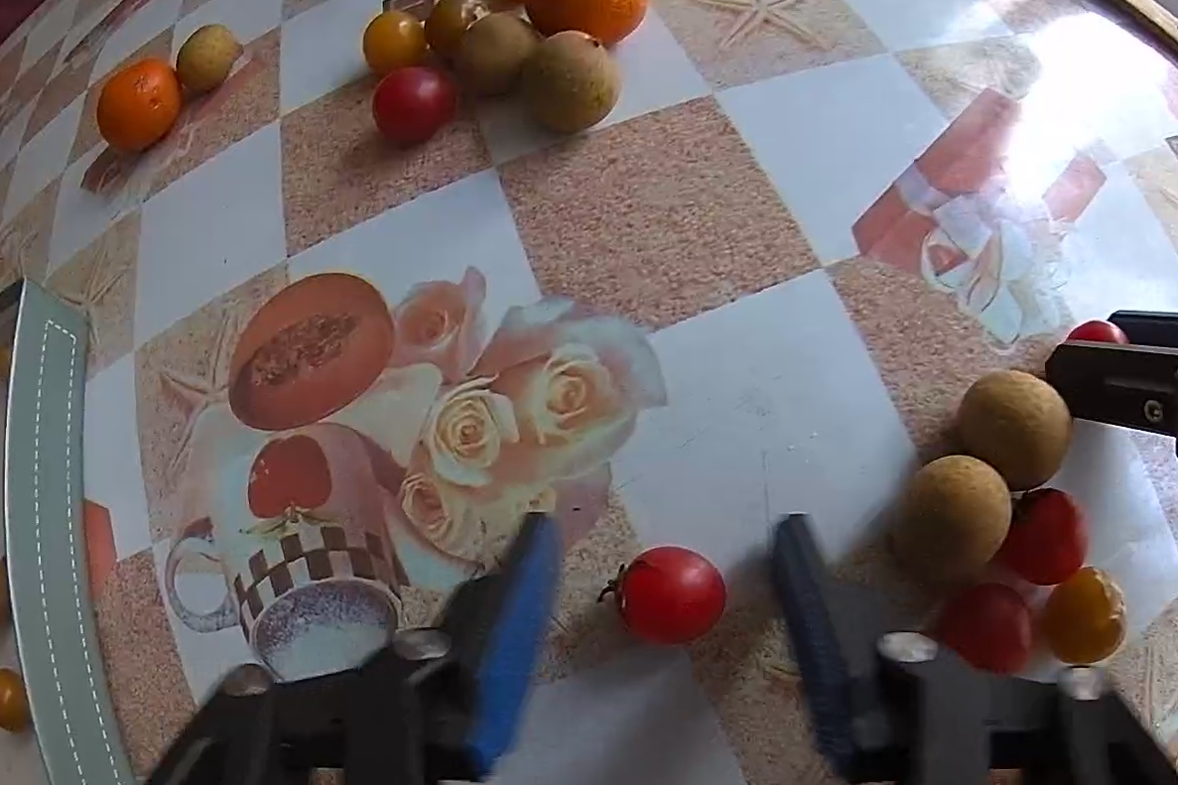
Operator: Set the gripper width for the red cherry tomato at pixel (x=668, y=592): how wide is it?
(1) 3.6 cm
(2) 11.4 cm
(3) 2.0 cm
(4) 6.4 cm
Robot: (3)
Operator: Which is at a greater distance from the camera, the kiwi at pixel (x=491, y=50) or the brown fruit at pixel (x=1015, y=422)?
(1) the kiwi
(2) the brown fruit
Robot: (1)
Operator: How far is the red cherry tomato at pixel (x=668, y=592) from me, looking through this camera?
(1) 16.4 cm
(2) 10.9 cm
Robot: (2)
